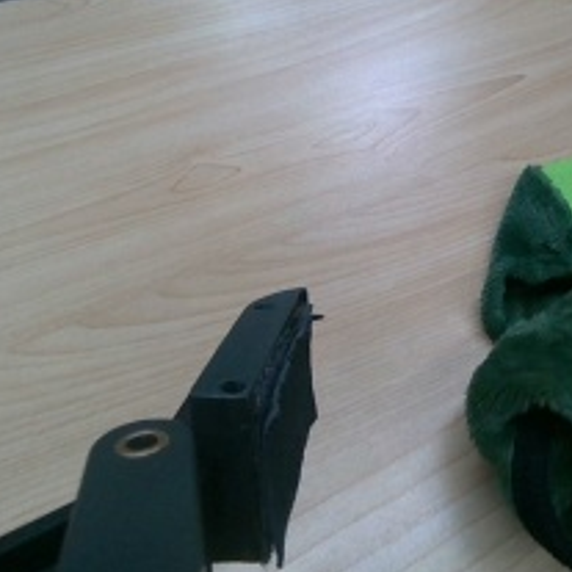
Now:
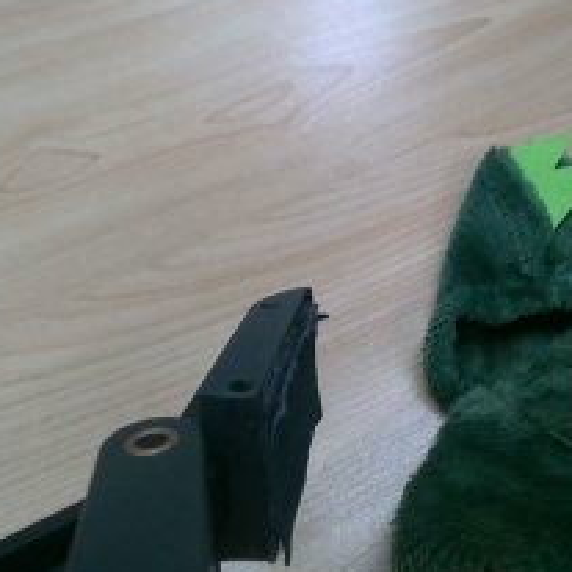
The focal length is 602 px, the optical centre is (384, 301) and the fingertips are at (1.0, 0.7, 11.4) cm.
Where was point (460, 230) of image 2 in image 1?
[505, 222]
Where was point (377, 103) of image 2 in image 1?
[440, 136]
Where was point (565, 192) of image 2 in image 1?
out of view
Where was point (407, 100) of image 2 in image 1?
[462, 134]
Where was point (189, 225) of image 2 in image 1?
[307, 216]
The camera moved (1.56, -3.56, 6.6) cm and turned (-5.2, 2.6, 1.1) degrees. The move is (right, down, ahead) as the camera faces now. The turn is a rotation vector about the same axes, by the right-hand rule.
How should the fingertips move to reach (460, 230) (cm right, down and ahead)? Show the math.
Same point in image 1: (505, 222)
Lens distortion: small
Corrected for the turn = (505, 222) rotated by (5.2, -2.6, -1.1) degrees = (476, 164)
Shift in y = 164 - 230 = -66 px
Pixels from centre = 164 - 301 = -137 px
Depth = (focal length × move down - pixels from centre × move ahead) / shift = (602 × (-3.56) - (-137) × 6.6) / (-66) = (-2143.12 - (-904.2)) / (-66) = -1238.92 / (-66) = 18.8 cm
Right of the camera = (x - centre x) × depth / focal length = (460 - 384) × 18.8 / 602 = 2.4 cm
Down from the camera = (y - centre y) × depth / focal length = (230 - 301) × 18.8 / 602 = -2.2 cm
From the fingertips = (right, down, depth) - fingertips = (2.4, -2.2, 18.8) - (1.0, 0.7, 11.4) = (1.4, -2.9, 7.4) cm
Between the fingers? no
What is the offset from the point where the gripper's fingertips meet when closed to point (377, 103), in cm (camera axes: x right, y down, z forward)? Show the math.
Same point in image 1: (440, 136)
Lens distortion: small
Corrected for the turn = (440, 136) rotated by (5.2, -2.6, -1.1) degrees = (410, 75)
Shift in x = 410 - 377 = 33 px
Pixels from centre = 410 - 384 = 26 px
Depth = (focal length × move right - pixels from centre × move ahead) / shift = (602 × 1.56 - 26 × 6.6) / 33 = (939.12 - 171.6) / 33 = 767.52 / 33 = 23.3 cm
Right of the camera = (x - centre x) × depth / focal length = (377 - 384) × 23.3 / 602 = -0.3 cm
Down from the camera = (y - centre y) × depth / focal length = (103 - 301) × 23.3 / 602 = -7.7 cm
From the fingertips = (right, down, depth) - fingertips = (-0.3, -7.7, 23.3) - (1.0, 0.7, 11.4) = (-1.3, -8.4, 11.9) cm
Between the fingers? no
